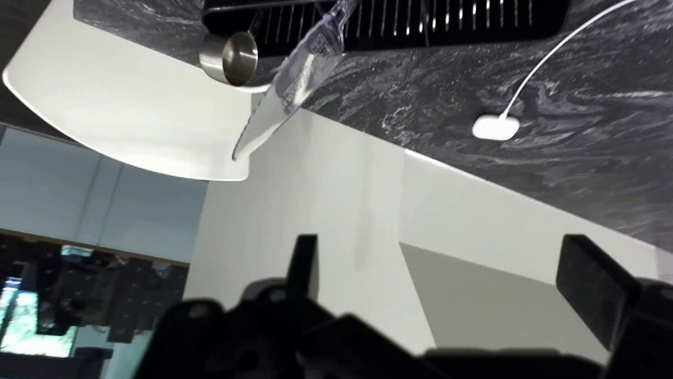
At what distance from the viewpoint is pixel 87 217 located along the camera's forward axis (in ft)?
10.160

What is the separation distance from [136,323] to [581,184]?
351.1 centimetres

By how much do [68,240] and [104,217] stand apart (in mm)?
260

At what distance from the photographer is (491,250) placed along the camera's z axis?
839 mm

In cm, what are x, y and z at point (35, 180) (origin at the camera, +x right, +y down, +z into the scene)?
(-194.9, -5.3, 297.4)

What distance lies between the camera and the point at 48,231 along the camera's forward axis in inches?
117.87

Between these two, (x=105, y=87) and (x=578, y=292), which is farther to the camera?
(x=105, y=87)

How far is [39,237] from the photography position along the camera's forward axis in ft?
9.811

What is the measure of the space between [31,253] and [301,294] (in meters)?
3.785

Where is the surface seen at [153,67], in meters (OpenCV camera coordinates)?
(-0.344, -0.229, 0.859)

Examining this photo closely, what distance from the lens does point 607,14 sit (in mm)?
443

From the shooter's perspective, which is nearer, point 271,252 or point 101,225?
point 271,252

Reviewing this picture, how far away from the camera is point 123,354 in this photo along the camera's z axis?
3508mm

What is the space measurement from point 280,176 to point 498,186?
0.599m

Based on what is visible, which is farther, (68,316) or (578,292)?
(68,316)

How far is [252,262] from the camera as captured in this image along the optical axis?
123.5 cm

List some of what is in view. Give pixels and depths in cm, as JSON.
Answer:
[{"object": "cake slicer", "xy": [307, 73], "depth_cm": 33.4}]

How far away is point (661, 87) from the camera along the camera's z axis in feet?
1.763
